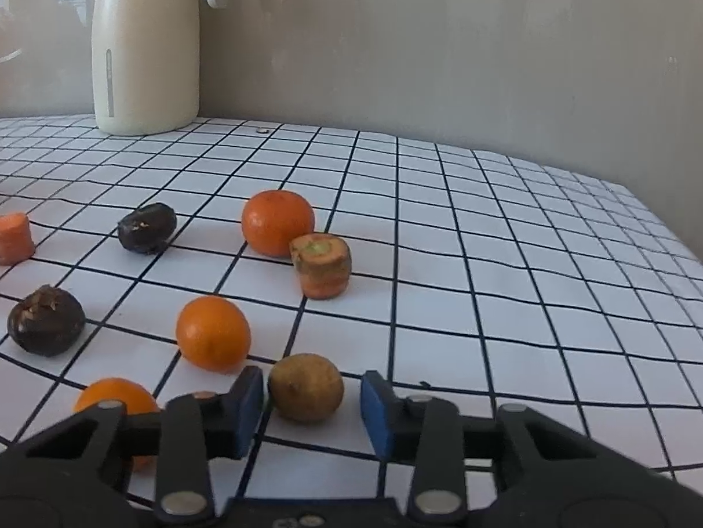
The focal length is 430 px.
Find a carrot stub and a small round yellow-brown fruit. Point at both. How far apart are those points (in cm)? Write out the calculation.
Carrot stub: pixel (11, 240), depth ≈ 22.4 cm
Small round yellow-brown fruit: pixel (305, 384), depth ≈ 15.0 cm
Difference across the image ≈ 19.8 cm
Depth difference = 22.4 − 15.0 = 7.4 cm
Distance = √(difference across the image² + depth difference²) = √(19.8² + 7.4²) = 21.1 cm
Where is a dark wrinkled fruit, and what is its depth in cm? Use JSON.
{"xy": [47, 321], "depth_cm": 16.7}
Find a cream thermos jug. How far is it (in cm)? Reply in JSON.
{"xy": [147, 22], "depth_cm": 37.9}
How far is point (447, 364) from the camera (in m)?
0.192
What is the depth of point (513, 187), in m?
0.400
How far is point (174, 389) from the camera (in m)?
0.168
